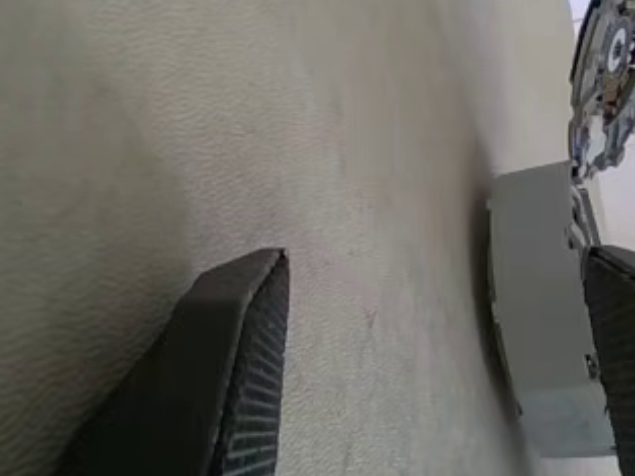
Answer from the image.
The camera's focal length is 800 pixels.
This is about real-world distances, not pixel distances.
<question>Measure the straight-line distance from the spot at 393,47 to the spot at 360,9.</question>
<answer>20mm</answer>
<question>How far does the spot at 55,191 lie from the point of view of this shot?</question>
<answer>79mm</answer>
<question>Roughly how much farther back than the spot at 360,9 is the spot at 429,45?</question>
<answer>55mm</answer>
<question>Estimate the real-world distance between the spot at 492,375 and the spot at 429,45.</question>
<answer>98mm</answer>
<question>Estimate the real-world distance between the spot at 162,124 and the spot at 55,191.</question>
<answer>22mm</answer>
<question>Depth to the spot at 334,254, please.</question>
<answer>138mm</answer>
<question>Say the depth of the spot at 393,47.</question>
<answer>195mm</answer>
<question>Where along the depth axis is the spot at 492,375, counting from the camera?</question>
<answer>227mm</answer>
